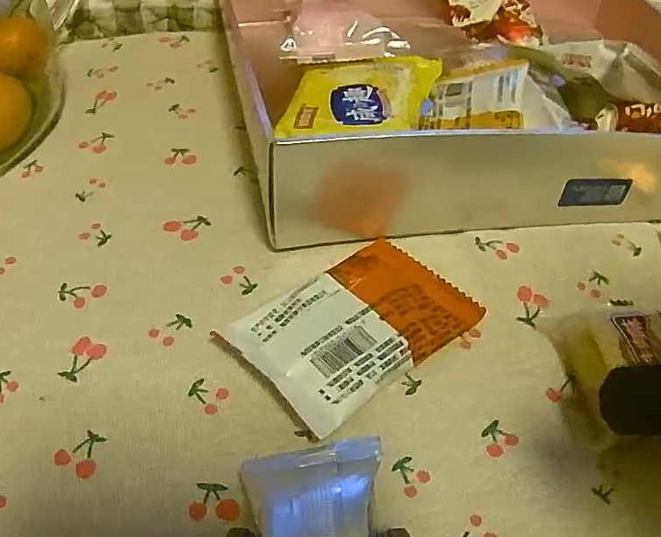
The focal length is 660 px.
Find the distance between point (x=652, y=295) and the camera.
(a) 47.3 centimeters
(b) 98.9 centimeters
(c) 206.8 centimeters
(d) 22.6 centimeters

(d) 22.6 centimeters

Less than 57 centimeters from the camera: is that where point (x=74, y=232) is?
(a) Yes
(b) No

(a) Yes

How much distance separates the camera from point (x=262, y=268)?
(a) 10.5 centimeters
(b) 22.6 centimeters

(b) 22.6 centimeters

